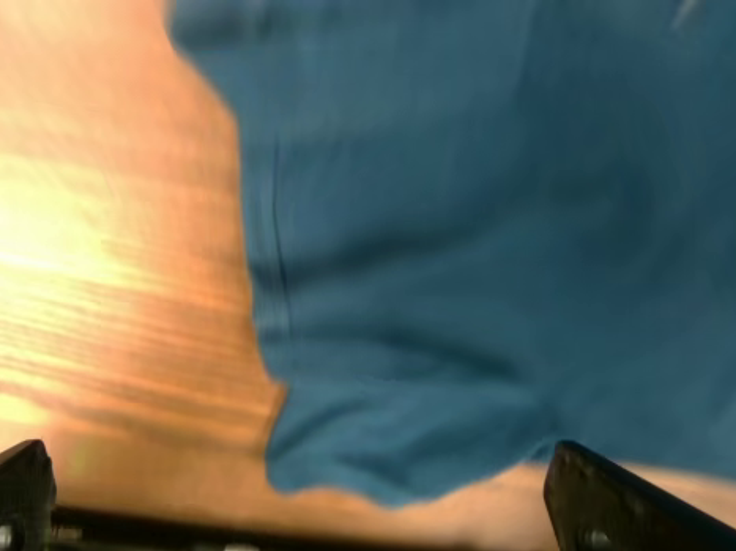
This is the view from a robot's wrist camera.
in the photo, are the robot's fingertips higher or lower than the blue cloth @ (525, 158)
Lower.

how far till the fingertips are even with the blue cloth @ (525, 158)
About 17.2 centimeters.

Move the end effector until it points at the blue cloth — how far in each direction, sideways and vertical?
Right by 10.5 centimeters; up by 2.0 centimeters.

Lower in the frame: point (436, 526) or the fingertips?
Point (436, 526).

